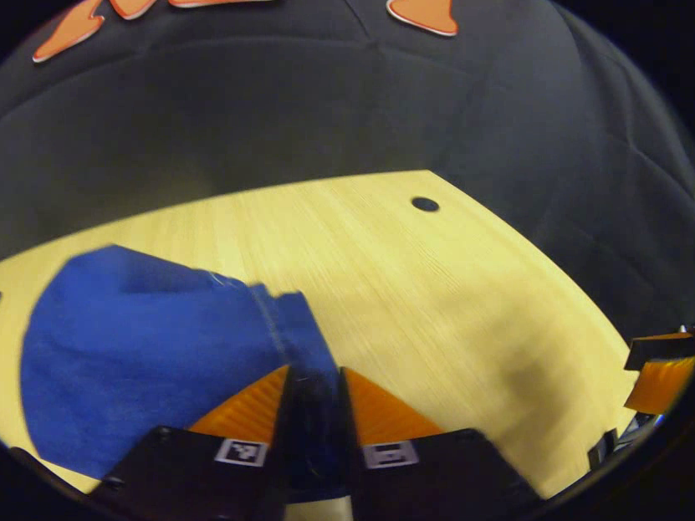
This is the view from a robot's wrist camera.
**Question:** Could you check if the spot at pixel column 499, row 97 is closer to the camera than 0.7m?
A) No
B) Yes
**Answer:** B) Yes

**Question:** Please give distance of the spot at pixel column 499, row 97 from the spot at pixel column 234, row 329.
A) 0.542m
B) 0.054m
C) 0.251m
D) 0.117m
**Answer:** A) 0.542m

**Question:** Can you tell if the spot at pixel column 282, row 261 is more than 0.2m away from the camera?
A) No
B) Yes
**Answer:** B) Yes

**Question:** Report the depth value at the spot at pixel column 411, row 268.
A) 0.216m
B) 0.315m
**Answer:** B) 0.315m

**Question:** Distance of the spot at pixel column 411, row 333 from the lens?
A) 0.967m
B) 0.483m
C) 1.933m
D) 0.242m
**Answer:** D) 0.242m

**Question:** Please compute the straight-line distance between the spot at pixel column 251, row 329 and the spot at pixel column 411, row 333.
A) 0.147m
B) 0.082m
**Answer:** A) 0.147m

